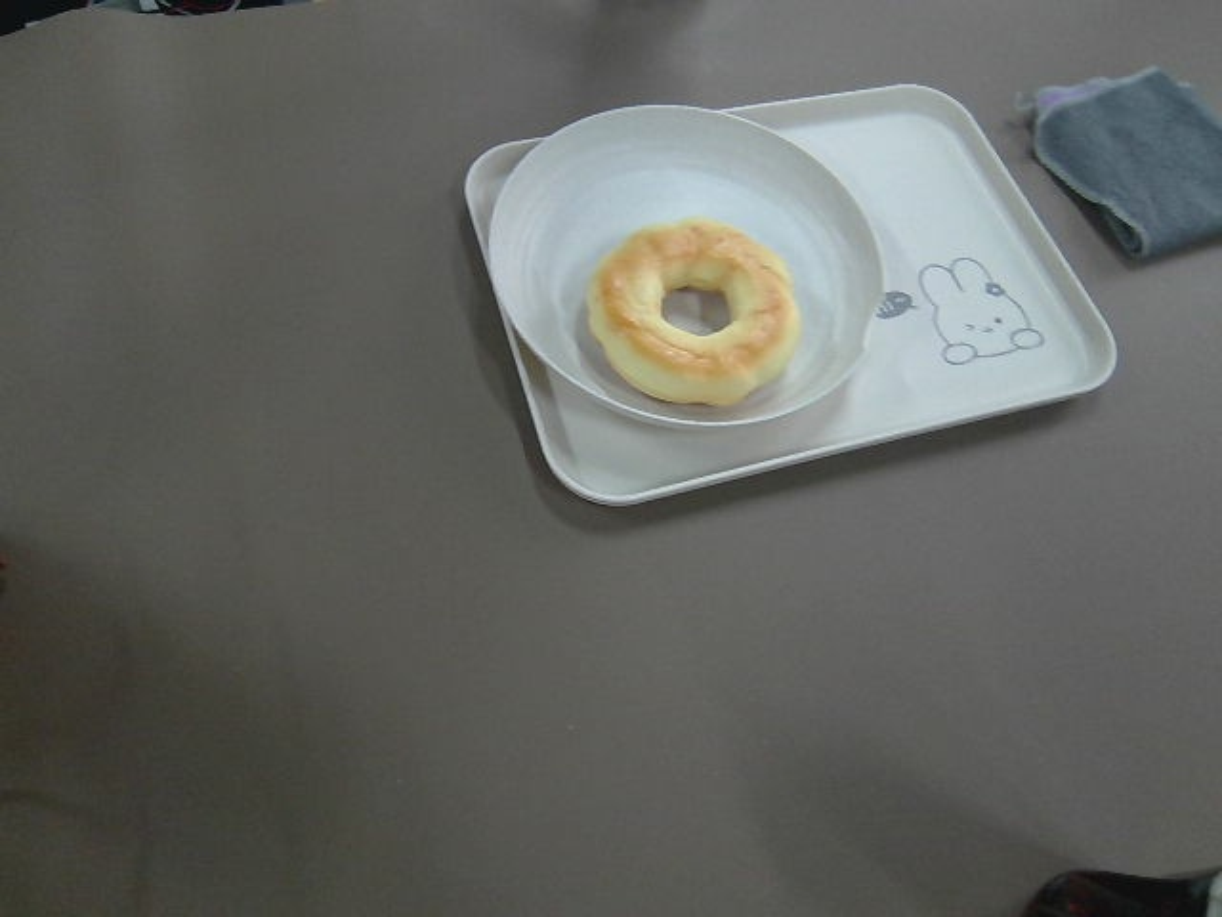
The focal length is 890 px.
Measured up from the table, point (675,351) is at 3 centimeters.
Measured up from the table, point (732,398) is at 2 centimeters.
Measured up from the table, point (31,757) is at 0 centimeters.
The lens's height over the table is 37 centimeters.
